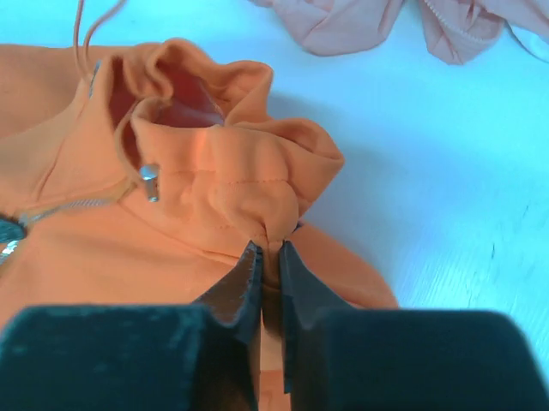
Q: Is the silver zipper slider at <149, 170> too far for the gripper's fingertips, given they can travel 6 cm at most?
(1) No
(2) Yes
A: 2
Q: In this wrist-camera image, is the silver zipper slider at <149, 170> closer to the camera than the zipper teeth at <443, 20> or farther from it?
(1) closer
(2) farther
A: 1
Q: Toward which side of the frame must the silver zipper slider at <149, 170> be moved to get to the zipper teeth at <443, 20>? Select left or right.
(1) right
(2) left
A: 1
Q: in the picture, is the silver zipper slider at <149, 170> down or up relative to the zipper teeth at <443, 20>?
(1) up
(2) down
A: 2
